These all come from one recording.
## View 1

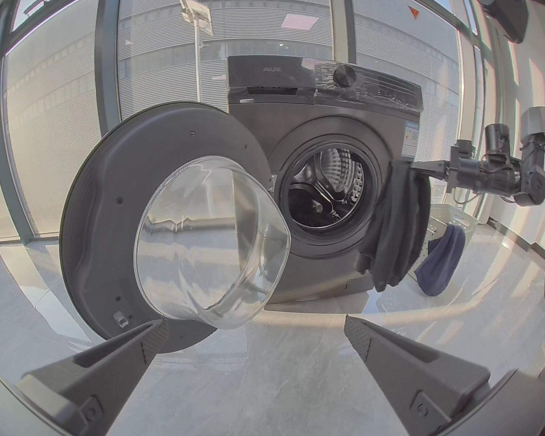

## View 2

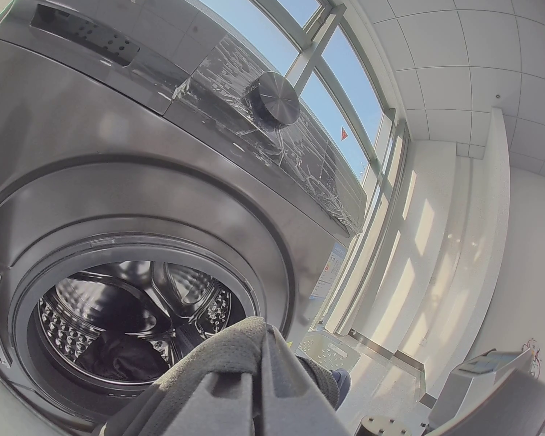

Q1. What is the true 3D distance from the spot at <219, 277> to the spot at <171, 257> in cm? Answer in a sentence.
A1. The estimated distance from the spot at <171, 257> to the spot at <219, 277> is 6.0 centimetres.

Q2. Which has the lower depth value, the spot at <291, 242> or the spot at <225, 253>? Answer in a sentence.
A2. Comparing the spot at <291, 242> with the spot at <225, 253>, the nearer to the camera is the spot at <225, 253>.

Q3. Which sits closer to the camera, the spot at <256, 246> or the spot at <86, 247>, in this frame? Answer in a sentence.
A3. Comparing how far the spot at <256, 246> and the spot at <86, 247> are from the camera, the nearer is the spot at <86, 247>.

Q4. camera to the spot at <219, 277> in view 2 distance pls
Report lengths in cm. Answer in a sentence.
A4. The spot at <219, 277> in view 2 lies at roughly 19.4 centimetres from the camera.

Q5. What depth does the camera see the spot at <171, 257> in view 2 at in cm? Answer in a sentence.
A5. The camera depth at the spot at <171, 257> in view 2 is 15.6 centimetres.

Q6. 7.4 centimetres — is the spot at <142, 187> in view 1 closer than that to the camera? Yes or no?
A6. no

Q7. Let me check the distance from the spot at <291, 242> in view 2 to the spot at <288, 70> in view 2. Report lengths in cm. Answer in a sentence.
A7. Measured in 3D, the distance from the spot at <291, 242> in view 2 to the spot at <288, 70> in view 2 is 135.3 centimetres.

